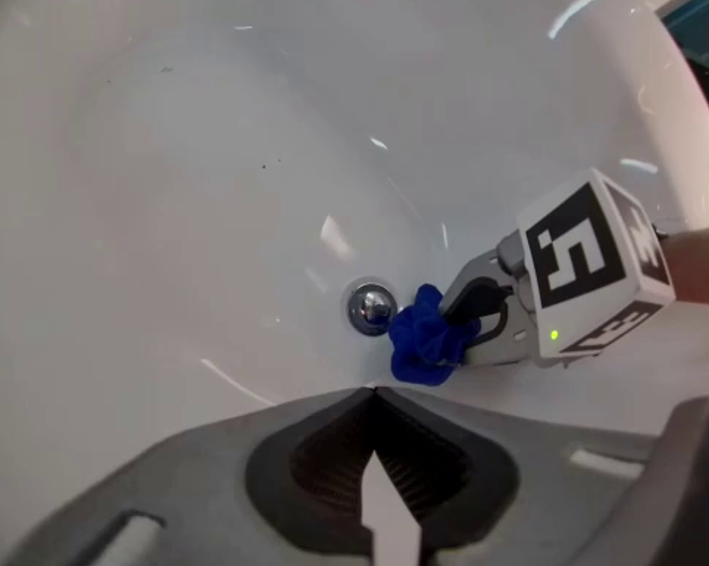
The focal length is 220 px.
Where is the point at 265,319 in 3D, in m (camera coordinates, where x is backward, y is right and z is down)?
(-0.280, -0.116, 0.047)

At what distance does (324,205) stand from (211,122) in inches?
8.63

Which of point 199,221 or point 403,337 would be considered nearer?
point 403,337

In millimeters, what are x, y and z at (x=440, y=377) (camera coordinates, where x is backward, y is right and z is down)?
(-207, 87, 97)

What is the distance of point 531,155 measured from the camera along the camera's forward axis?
220mm

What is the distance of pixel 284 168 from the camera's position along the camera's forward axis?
0.288m

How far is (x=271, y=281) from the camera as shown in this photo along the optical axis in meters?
0.285

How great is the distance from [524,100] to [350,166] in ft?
0.845

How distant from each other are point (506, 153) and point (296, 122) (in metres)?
0.305

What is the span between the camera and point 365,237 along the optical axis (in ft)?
1.015

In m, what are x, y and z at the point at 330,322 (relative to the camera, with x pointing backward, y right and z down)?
(-0.296, -0.033, 0.053)

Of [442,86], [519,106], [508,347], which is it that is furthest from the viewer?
[442,86]

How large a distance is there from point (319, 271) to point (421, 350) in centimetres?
16.6

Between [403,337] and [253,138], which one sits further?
[253,138]

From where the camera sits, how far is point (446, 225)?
0.316 m

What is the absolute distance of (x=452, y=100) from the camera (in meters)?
0.244

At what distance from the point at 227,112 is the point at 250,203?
15.9 cm

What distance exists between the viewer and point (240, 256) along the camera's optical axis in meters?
0.278

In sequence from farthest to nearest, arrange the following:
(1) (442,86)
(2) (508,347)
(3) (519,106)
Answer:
(1) (442,86) > (3) (519,106) > (2) (508,347)

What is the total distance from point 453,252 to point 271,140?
316 millimetres

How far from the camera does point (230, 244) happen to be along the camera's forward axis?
0.275m

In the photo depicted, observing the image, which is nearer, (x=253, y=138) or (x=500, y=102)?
(x=500, y=102)

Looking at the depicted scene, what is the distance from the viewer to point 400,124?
0.291 metres
